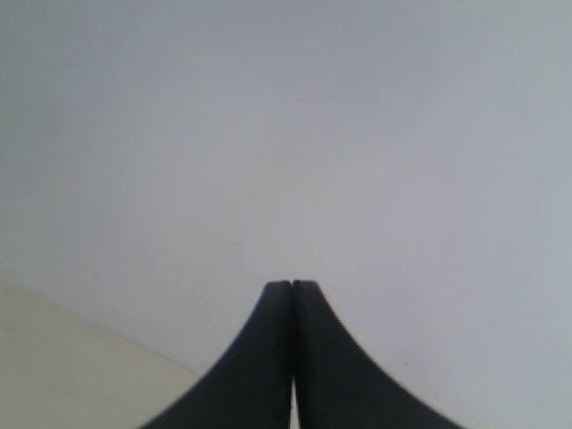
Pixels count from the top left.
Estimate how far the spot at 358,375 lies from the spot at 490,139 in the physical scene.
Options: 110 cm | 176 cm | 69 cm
69 cm
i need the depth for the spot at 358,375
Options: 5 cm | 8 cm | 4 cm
8 cm
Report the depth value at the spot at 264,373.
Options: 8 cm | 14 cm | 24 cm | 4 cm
8 cm
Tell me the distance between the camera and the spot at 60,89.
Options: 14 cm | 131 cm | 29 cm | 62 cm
62 cm
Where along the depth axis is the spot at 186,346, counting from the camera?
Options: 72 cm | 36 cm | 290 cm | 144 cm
72 cm
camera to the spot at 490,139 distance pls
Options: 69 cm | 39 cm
69 cm
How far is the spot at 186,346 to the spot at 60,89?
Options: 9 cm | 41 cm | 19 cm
41 cm
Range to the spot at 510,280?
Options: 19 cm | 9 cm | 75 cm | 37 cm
75 cm
